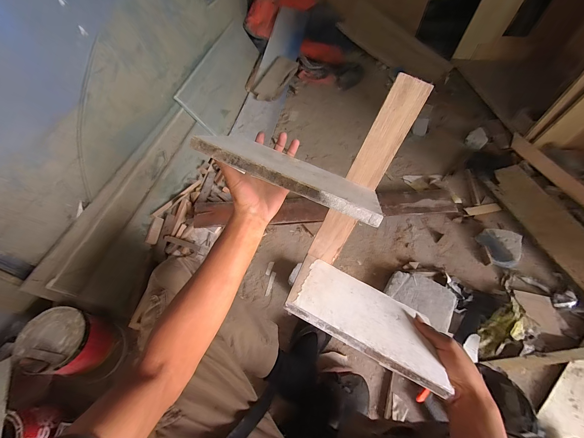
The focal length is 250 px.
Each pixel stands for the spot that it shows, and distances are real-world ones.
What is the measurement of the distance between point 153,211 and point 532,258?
4.764 feet

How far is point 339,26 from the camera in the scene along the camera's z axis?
1876 millimetres

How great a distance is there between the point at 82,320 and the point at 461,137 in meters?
1.753

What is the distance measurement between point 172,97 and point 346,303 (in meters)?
1.152

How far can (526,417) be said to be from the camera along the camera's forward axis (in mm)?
560

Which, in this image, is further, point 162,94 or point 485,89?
point 485,89

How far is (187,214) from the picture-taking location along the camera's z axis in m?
0.993

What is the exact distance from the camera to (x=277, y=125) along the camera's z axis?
4.502ft

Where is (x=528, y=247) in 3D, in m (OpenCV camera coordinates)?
(0.923, 0.112, 0.975)

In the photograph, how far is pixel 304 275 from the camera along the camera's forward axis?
0.409 m

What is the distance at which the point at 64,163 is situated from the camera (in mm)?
724

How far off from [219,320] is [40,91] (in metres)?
0.965

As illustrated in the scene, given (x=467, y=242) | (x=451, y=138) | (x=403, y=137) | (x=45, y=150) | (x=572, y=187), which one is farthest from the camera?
(x=451, y=138)

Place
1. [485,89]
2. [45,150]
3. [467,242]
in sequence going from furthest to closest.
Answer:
1. [485,89]
2. [467,242]
3. [45,150]

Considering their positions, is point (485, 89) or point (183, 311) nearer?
point (183, 311)

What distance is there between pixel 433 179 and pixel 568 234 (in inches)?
20.06

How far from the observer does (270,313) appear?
81.0 cm

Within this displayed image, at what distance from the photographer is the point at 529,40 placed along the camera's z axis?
163.1cm

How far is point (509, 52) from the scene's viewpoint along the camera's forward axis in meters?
1.718

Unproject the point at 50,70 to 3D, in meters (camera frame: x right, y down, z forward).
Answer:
(-0.755, -0.464, 0.781)

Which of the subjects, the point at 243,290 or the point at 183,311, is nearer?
the point at 183,311

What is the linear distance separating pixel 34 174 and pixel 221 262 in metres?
0.669

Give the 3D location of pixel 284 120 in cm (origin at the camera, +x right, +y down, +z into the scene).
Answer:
(-4.1, -55.6, 140.6)
